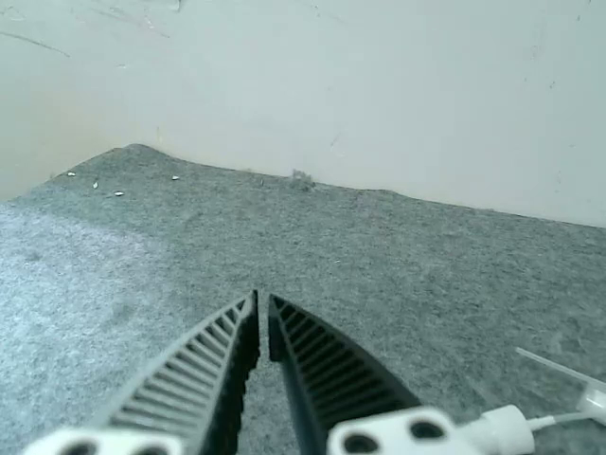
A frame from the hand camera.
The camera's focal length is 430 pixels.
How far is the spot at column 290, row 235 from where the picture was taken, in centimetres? 46.4 cm
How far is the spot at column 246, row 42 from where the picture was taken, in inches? 19.0 in
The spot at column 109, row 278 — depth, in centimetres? 40.6 cm
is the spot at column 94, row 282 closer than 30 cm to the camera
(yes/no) no
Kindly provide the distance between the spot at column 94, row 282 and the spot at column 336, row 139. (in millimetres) 307 mm
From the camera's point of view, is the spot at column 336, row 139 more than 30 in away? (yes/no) no
